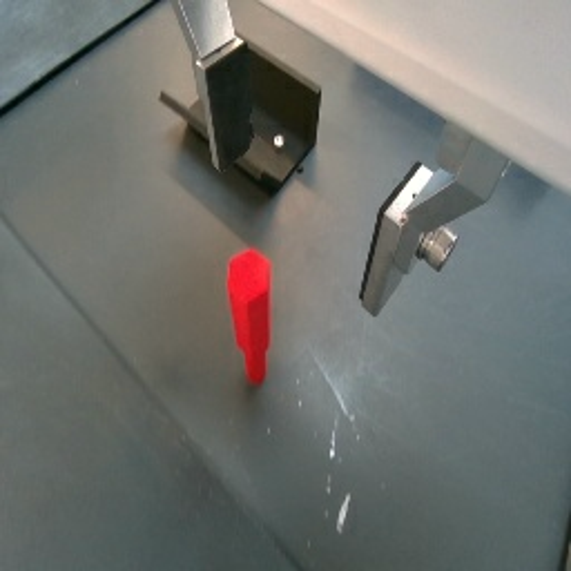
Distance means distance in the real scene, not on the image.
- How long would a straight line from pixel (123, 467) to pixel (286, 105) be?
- ~26.3 centimeters
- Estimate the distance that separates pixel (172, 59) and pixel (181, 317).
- ~24.9 centimeters
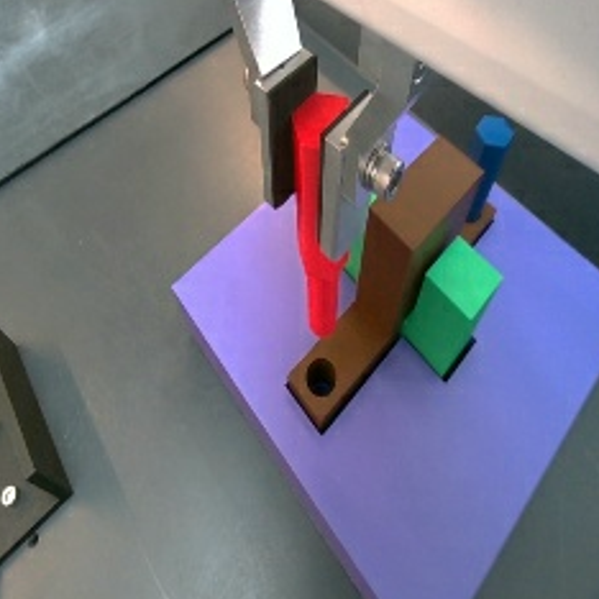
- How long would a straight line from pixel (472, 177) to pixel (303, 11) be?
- ~38.8 centimeters
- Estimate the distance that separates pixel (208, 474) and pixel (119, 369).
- ~10.0 centimeters
